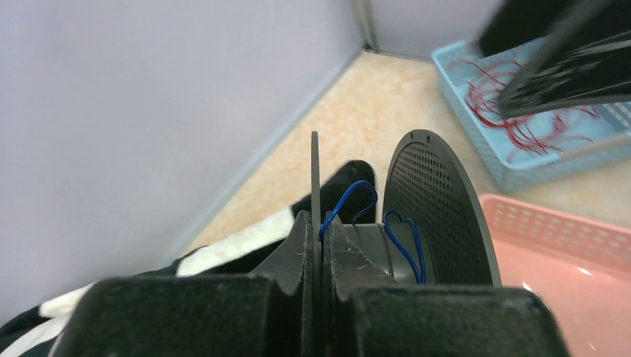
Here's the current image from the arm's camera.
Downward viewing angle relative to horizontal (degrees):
49
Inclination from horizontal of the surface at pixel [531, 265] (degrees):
0
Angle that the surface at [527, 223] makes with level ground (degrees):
84
